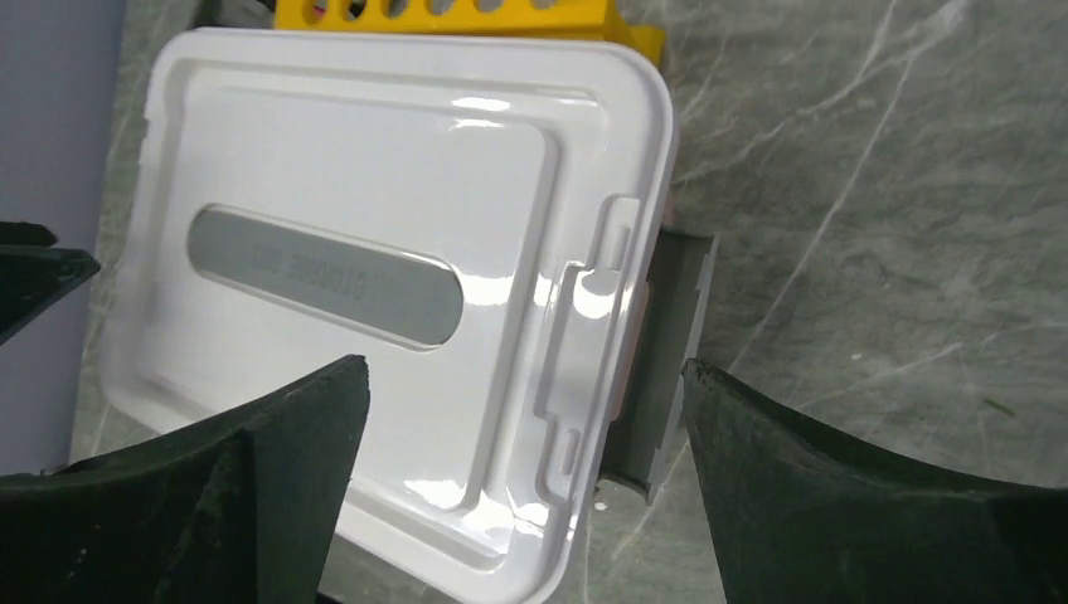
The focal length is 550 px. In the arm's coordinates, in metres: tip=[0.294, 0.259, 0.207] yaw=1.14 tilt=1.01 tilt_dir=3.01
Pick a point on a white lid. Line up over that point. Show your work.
White lid: at (402, 185)
Where the gripper would land: (586, 361)
Offset right in the image ≈ -0.075 m
Offset up in the image ≈ 0.070 m
Image right, in the arm's axes = (cos(yaw), sin(yaw)) = (cos(1.14), sin(1.14)) = (0.418, 0.909)
Image up, in the arm's axes = (-sin(yaw), cos(yaw)) = (-0.909, 0.418)
Move = offset right × image right + offset up × image up = -0.075 × (0.418, 0.909) + 0.070 × (-0.909, 0.418) = (-0.095, -0.039) m
Goal = tip + move = (0.294, 0.259) + (-0.095, -0.039) = (0.199, 0.220) m
Length of the move = √((-0.095)² + (-0.039)²) = 0.103 m
Lined up already (within 0.02 m)? 0.103 ≥ 0.02, so no
